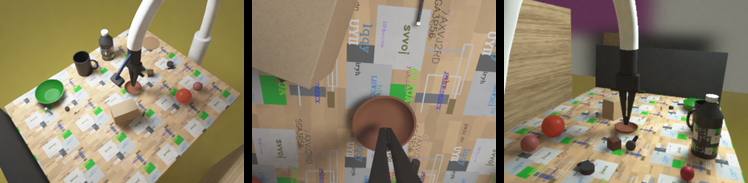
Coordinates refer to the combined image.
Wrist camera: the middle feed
### Can you measure the box seen at (x=298, y=37) to the bowl seen at (x=383, y=117) (cm)?
approximately 13.4 cm

### Can you measure the bolt seen at (x=419, y=14) to the surface at (x=487, y=143) (cm)?
approximately 20.8 cm

### Can you measure the surface at (x=308, y=163) to the surface at (x=396, y=22) (cm)?
approximately 22.8 cm

### Can you measure the surface at (x=443, y=164) to the surface at (x=419, y=156) (cm)?
approximately 4.3 cm

### Can you measure the surface at (x=372, y=35) to the surface at (x=364, y=30) (cm)?
approximately 1.1 cm

### Compute the depth of the bowl seen at (x=383, y=117) in camera coordinates. Use cm.
approximately 19.1 cm

### The surface at (x=372, y=35) and the box seen at (x=298, y=37): which of them is farther from the lens?
the surface at (x=372, y=35)

